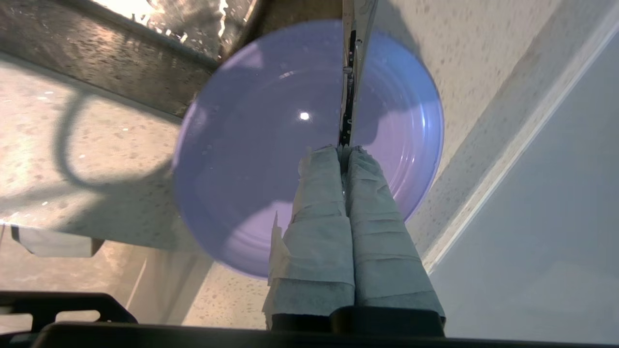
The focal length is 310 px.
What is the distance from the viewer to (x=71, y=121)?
0.603 feet

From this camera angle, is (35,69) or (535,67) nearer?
(35,69)

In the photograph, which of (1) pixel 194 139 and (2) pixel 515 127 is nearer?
(1) pixel 194 139

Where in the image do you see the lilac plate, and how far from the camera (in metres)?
(252, 160), 0.230 metres

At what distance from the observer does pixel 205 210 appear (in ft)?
0.730

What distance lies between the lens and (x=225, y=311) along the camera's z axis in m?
0.298

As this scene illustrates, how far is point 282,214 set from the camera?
26.1cm

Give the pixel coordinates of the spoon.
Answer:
[349, 86]

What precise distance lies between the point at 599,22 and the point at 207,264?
365 mm

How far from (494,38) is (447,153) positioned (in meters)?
0.103

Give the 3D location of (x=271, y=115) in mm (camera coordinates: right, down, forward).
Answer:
(-28, -41, 219)

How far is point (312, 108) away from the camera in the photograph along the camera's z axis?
228 mm

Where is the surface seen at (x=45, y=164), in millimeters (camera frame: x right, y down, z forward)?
(-162, -6, 189)

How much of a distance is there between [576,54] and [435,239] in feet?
0.620

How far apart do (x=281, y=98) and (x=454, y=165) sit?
18.2 cm

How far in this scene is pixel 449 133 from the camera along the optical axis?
11.18 inches

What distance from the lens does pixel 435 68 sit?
0.247 m

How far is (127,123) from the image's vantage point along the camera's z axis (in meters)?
0.195
